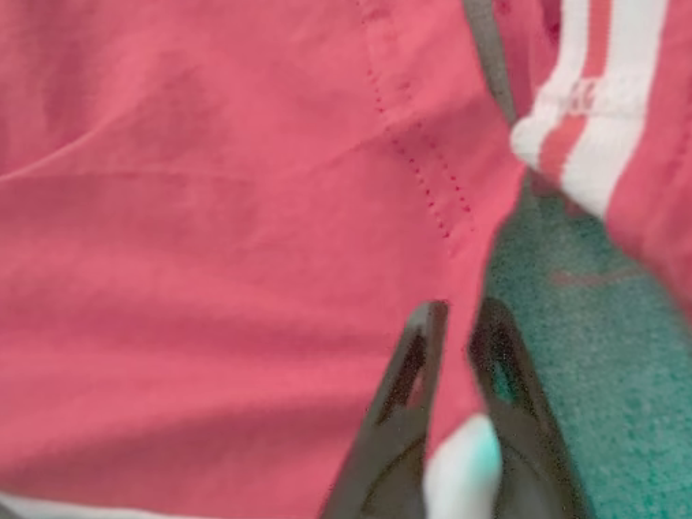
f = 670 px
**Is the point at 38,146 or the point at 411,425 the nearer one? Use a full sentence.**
Between the point at 38,146 and the point at 411,425, the one more in the foreground is the point at 411,425.

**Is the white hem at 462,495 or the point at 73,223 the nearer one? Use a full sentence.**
Between the white hem at 462,495 and the point at 73,223, the one more in the foreground is the white hem at 462,495.

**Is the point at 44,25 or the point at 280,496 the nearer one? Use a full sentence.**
Between the point at 44,25 and the point at 280,496, the one more in the foreground is the point at 280,496.

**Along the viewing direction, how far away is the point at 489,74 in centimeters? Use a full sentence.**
The distance between the lens and the point at 489,74 is 13.3 centimetres.

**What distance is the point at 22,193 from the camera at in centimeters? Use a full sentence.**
In this image, the depth of the point at 22,193 is roughly 13.9 centimetres.

